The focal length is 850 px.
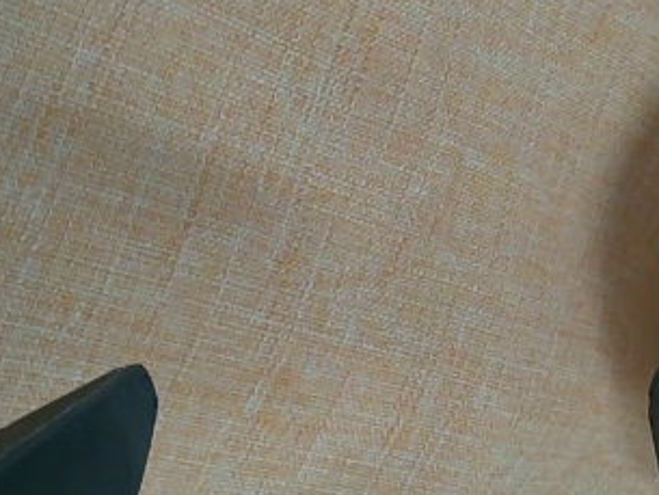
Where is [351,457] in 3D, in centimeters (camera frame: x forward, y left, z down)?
(26.4, -0.7, 6.6)

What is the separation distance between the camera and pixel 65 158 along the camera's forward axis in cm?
21.5

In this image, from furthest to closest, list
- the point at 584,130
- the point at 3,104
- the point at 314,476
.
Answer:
the point at 584,130
the point at 314,476
the point at 3,104

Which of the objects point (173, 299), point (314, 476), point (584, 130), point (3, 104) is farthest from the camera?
point (584, 130)

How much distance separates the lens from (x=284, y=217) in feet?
0.793

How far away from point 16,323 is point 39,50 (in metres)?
0.066

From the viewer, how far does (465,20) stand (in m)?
0.257

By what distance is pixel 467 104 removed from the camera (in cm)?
26.2

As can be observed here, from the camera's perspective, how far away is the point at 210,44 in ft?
0.742

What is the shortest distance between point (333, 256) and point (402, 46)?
64 millimetres

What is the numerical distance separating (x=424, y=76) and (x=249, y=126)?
0.057 meters

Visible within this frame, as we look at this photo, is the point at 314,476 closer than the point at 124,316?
No

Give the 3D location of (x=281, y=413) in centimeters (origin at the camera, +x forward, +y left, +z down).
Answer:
(25.1, 1.4, 4.9)

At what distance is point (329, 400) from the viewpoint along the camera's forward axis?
257 millimetres

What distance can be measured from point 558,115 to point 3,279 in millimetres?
175

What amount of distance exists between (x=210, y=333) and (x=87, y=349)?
33 millimetres

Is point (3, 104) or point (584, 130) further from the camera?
point (584, 130)

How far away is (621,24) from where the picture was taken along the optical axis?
28.3cm

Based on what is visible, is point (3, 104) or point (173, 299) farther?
point (173, 299)

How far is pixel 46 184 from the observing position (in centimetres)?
21.4

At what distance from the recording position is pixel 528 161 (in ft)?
0.901

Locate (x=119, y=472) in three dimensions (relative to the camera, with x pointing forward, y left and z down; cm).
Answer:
(13.6, 3.3, 3.6)
